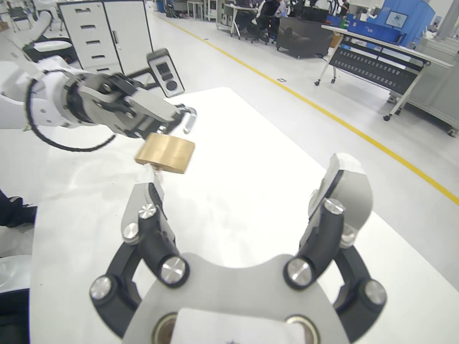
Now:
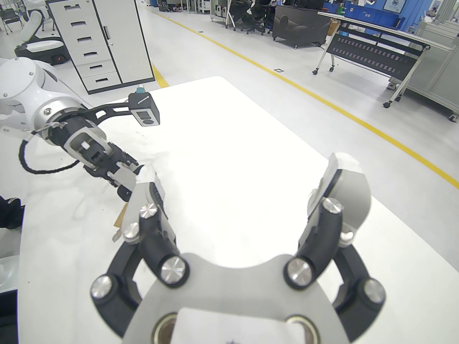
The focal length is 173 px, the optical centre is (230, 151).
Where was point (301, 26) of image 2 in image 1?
[304, 37]
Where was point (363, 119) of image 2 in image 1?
[363, 131]
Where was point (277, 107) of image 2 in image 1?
[279, 116]
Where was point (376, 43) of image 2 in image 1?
[377, 57]
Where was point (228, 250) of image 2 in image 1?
[236, 258]
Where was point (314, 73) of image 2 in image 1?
[316, 84]
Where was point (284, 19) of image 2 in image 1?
[288, 30]
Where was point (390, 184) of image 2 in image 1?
[388, 197]
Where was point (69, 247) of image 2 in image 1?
[83, 251]
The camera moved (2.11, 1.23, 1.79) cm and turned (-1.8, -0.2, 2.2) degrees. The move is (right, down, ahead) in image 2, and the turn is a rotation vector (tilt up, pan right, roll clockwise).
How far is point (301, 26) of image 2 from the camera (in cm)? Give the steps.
In image 1: (304, 37)
Lens distortion: too large to triangulate
Depth by eye: about 342.8 cm
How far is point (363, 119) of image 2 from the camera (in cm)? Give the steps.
In image 1: (363, 131)
Lens distortion: small
Without the rotation = (363, 131) rotated by (1.8, 0.2, -2.2) degrees = (364, 120)
Shift in x = 364 - 363 = 1 px, too small to triangulate
Depth by eye: about 176.6 cm
